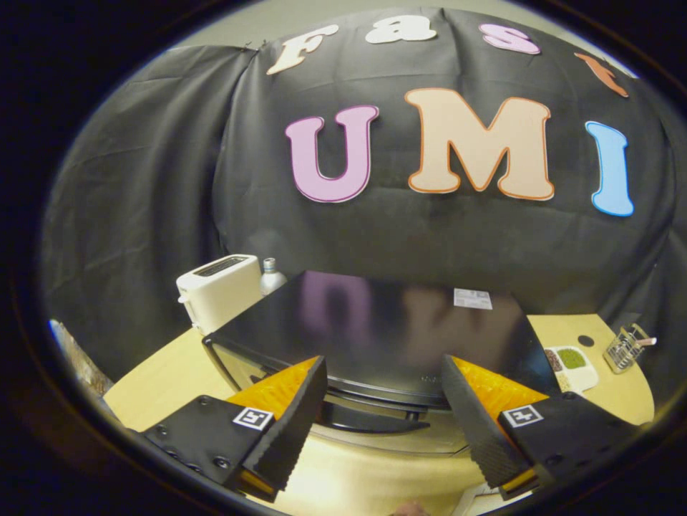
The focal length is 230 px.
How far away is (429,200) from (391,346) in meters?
0.449

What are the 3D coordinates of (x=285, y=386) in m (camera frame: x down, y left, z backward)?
(0.074, 0.033, -0.101)

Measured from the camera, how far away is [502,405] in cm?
6.3

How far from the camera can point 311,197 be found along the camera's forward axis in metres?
0.674

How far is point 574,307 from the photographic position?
1.333 ft

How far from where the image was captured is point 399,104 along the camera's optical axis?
0.457 meters

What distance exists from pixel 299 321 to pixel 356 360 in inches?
3.44

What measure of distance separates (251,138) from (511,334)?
0.921 metres

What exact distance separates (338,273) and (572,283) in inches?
27.36

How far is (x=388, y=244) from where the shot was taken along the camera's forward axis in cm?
61.5

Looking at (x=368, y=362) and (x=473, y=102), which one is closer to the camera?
(x=368, y=362)

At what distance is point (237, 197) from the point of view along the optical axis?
2.558 ft

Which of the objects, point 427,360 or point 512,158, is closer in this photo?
point 427,360

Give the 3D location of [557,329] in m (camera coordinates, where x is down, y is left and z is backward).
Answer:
(0.201, -0.513, -0.368)

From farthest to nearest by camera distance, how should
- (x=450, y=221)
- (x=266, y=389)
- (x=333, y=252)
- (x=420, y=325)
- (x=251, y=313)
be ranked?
(x=333, y=252) → (x=450, y=221) → (x=251, y=313) → (x=420, y=325) → (x=266, y=389)

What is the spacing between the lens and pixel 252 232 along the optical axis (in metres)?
0.809

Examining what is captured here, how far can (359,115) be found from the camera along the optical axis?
0.511 m

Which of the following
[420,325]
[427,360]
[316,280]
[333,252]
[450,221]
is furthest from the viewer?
[333,252]

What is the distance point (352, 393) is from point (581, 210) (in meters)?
0.648

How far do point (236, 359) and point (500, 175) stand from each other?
0.606 m

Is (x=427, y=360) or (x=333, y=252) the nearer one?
(x=427, y=360)

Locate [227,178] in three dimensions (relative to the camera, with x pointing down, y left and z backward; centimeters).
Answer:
(-33.6, 45.2, -76.1)

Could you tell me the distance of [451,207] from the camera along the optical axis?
50.4cm
